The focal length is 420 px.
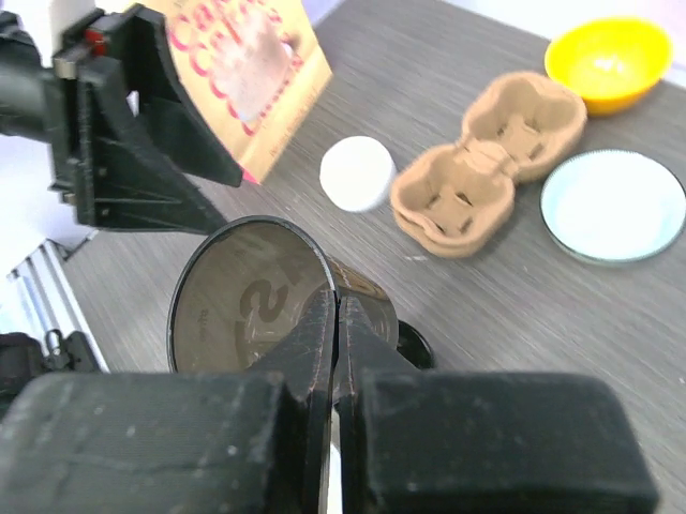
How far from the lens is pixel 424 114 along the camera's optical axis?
1.794 ft

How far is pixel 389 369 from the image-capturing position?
82 mm

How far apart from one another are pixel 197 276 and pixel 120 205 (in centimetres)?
10.1

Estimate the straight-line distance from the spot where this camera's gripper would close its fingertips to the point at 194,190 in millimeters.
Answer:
149

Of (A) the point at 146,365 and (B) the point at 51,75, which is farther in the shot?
(A) the point at 146,365

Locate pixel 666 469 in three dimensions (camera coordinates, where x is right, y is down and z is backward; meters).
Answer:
(0.252, 0.167, -0.326)

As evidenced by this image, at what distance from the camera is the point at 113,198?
0.24 meters

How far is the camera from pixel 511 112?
45.8 cm

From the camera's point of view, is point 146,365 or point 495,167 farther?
point 146,365

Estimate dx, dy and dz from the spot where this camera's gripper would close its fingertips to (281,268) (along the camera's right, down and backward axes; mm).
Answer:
(-29, -12, -59)

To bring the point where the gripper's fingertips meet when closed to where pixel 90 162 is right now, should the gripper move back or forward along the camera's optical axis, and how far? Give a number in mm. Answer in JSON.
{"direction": "forward", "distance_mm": 74}

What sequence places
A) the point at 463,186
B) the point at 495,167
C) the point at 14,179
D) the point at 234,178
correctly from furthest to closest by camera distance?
1. the point at 14,179
2. the point at 463,186
3. the point at 495,167
4. the point at 234,178

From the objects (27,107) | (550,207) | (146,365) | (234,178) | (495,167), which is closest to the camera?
(27,107)

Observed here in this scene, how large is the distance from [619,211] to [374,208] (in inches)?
9.99

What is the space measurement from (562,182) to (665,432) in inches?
8.90

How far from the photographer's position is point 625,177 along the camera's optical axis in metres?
0.39

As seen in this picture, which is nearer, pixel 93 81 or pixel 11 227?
pixel 93 81

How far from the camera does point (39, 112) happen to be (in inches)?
8.83

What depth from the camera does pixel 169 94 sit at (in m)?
0.28

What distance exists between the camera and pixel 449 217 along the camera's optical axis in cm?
44.2

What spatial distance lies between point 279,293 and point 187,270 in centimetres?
5.1

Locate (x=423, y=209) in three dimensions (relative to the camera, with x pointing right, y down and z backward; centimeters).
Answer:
(8.5, -5.1, -45.1)

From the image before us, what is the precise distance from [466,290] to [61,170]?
359 millimetres

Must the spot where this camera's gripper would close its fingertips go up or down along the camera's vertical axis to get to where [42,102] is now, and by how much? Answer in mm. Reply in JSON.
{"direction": "up", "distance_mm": 96}

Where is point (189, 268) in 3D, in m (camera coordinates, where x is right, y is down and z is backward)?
(-0.067, 0.005, -0.182)

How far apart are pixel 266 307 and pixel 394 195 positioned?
0.24m

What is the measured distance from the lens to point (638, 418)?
344 millimetres
